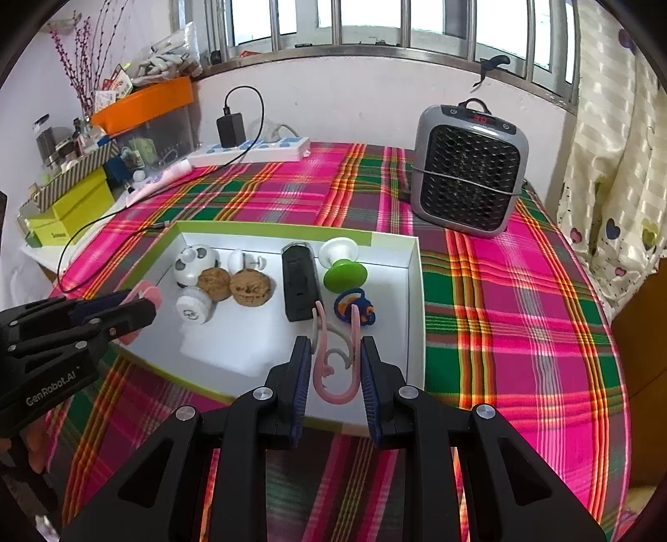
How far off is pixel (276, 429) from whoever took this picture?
Pixel (276, 429) sits about 6.6 cm away.
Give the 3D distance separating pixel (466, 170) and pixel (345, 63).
Roughly 39.8 cm.
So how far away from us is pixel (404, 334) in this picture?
17.5 cm from the camera.
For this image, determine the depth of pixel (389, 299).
Approximately 19.8 cm.
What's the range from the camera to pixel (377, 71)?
It's roughly 38.8 cm from the lens.
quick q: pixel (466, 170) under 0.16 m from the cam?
No
